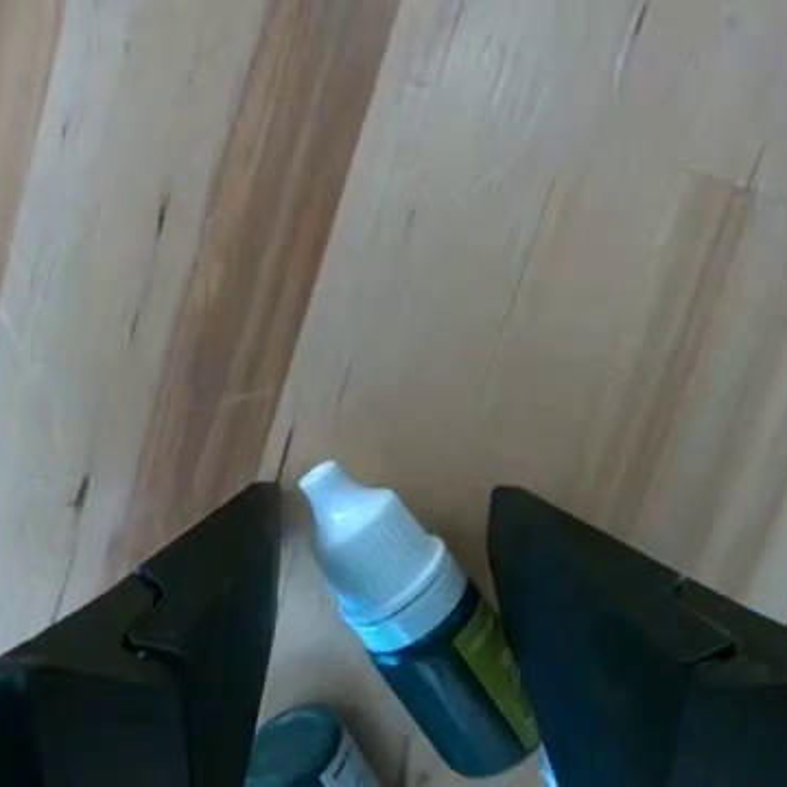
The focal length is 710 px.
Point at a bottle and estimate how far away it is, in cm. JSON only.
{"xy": [418, 613], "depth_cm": 9.6}
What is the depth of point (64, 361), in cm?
10.4
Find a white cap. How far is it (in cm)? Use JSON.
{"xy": [394, 571], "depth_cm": 9.6}
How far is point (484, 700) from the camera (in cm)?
9.7
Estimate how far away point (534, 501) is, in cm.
10.0
